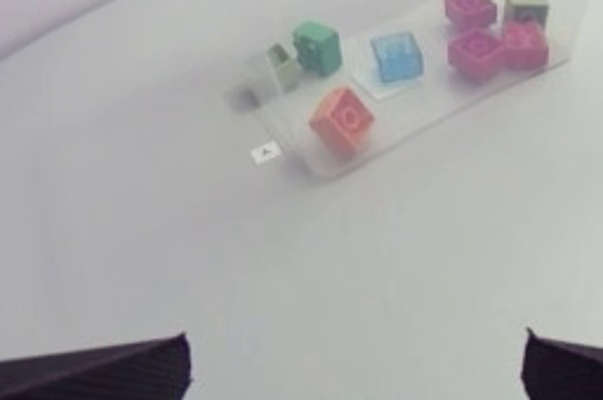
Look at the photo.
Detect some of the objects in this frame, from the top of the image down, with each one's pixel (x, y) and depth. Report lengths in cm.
green cube: [316, 45]; 25.7 cm
red cube: [526, 45]; 34.2 cm
blue cube: [396, 55]; 28.9 cm
red cube: [476, 55]; 32.3 cm
orange cube: [342, 121]; 31.2 cm

